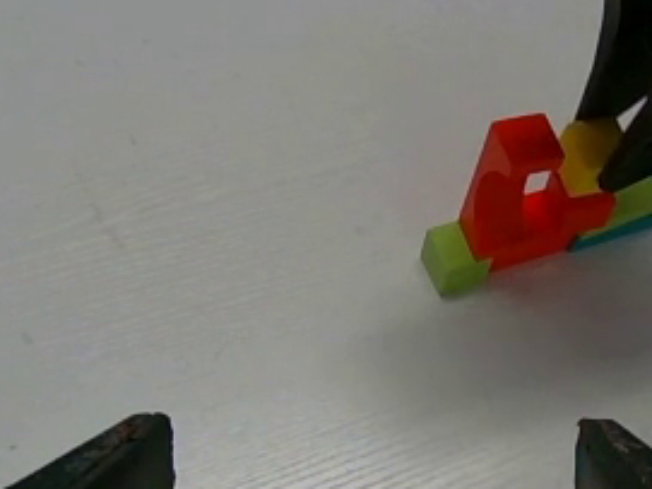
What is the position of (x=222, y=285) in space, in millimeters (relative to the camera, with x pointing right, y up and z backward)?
(-49, -20, -462)

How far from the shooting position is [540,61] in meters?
0.553

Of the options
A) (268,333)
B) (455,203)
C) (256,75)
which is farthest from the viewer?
(256,75)

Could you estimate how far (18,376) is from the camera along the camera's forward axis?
43.1 centimetres

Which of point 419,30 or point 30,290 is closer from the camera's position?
point 30,290

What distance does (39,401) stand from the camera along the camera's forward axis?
1.393 ft

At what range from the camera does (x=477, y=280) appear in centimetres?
46.7

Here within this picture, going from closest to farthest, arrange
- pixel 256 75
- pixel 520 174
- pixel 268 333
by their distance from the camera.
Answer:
1. pixel 520 174
2. pixel 268 333
3. pixel 256 75

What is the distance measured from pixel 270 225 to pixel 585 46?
225mm

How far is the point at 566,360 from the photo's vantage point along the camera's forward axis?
17.78 inches

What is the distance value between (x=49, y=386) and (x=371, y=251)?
166 millimetres

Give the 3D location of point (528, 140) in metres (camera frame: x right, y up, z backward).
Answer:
(0.085, 0.043, -0.395)

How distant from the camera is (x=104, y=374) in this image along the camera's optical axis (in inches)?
17.08

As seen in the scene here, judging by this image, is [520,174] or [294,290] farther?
[294,290]

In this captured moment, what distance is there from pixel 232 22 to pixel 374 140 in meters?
0.110

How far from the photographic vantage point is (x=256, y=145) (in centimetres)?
50.7

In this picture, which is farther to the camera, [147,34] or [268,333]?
[147,34]

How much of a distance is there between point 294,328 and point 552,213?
0.135 meters

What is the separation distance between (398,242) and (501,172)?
95 mm

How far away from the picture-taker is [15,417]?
420 millimetres

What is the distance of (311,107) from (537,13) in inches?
6.21

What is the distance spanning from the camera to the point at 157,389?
431mm

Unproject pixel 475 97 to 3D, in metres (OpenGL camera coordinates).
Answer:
(0.084, 0.082, -0.535)
